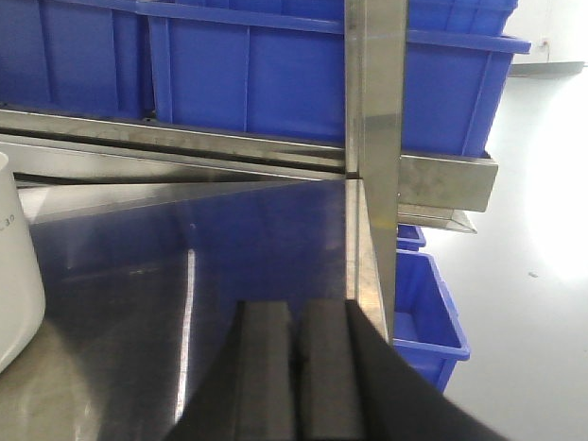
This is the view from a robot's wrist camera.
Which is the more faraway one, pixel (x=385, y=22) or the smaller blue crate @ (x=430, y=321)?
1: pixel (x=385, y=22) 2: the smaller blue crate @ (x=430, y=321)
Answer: 2
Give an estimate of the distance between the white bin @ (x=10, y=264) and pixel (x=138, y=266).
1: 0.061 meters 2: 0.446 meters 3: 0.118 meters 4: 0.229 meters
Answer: 3
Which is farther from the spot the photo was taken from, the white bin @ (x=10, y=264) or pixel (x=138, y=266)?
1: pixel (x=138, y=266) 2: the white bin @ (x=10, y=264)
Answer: 1
